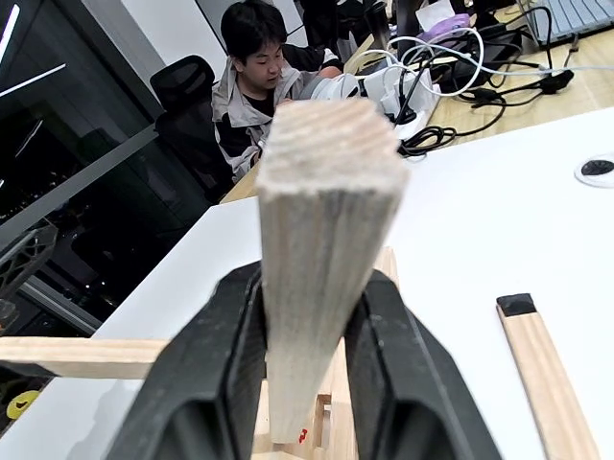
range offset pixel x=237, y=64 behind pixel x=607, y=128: 724 millimetres
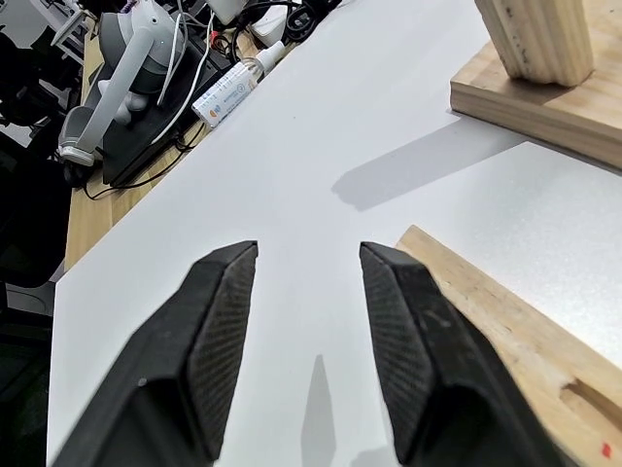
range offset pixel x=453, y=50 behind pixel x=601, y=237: 99 millimetres
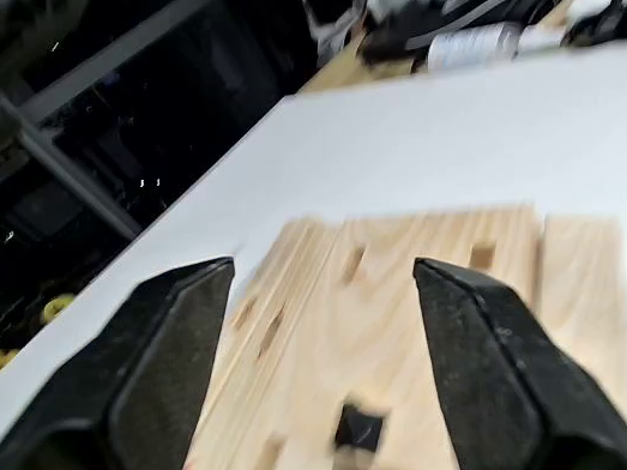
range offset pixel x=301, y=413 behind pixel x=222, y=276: 110 millimetres
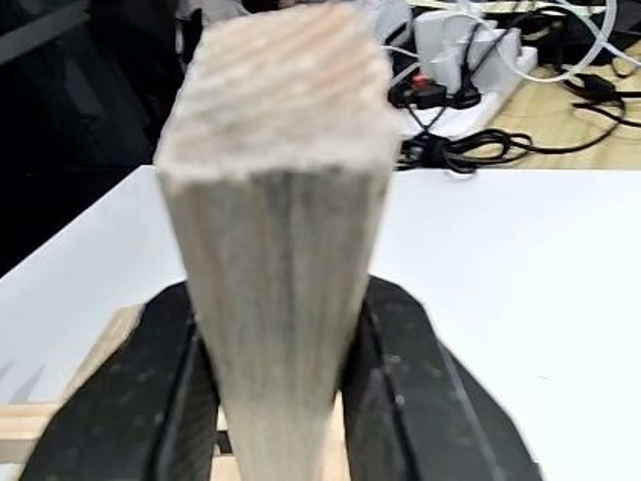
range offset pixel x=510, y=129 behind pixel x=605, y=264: 195 millimetres
